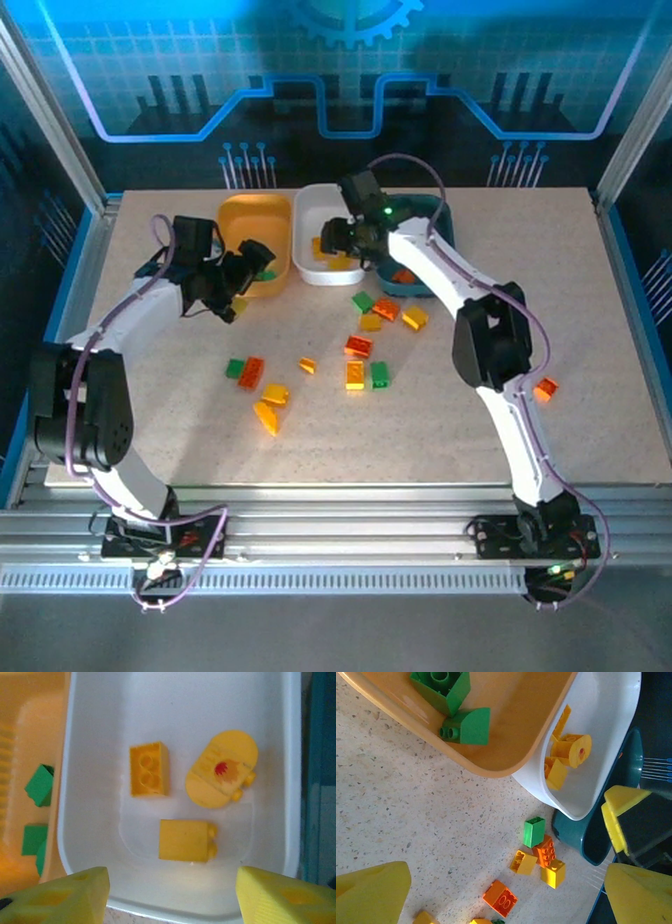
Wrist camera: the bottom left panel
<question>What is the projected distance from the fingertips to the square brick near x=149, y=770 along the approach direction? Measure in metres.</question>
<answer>0.106</answer>
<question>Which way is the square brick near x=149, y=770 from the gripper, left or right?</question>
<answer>left</answer>
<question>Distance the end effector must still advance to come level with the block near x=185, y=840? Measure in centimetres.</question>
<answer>6.0</answer>
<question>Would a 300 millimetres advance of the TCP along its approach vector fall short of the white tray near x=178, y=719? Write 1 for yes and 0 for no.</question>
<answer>0</answer>
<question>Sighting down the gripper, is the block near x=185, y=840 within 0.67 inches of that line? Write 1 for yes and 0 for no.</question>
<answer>0</answer>
